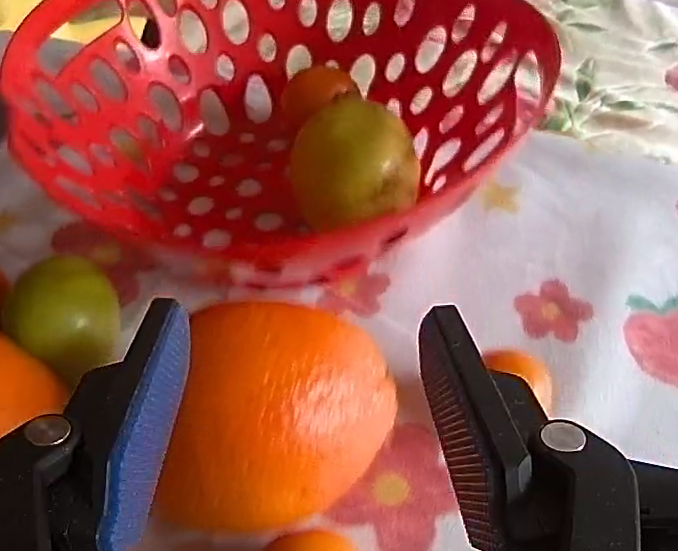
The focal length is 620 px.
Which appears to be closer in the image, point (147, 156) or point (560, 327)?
point (560, 327)

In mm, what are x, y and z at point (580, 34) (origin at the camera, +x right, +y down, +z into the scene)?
(415, -388, 922)

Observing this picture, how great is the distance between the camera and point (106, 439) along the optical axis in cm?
7.9

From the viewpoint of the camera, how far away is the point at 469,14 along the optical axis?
290mm

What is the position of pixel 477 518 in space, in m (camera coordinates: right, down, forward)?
(0.020, 0.036, 0.083)

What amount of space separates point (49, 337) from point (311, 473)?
0.376ft

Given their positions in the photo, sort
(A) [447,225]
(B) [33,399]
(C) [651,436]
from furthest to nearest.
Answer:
(A) [447,225] > (C) [651,436] > (B) [33,399]

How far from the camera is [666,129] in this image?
2.485 ft

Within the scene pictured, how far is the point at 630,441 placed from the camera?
0.737ft

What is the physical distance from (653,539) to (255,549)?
0.162 meters

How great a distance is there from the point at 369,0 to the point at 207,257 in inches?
8.25

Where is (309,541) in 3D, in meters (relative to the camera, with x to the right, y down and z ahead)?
(-0.008, 0.083, 0.179)

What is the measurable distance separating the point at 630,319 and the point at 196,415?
0.650 feet

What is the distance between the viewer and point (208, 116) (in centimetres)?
34.1

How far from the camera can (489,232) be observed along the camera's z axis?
0.981 feet

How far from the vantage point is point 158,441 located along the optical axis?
3.76 inches

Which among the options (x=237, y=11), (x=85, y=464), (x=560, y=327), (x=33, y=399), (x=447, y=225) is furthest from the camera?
(x=237, y=11)

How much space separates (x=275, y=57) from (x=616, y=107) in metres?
0.636

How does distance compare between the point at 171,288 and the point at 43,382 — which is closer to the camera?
the point at 43,382

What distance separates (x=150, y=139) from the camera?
31.3cm

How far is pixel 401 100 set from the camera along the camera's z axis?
0.323 meters

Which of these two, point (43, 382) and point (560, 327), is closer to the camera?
point (43, 382)

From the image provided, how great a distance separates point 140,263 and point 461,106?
175 mm
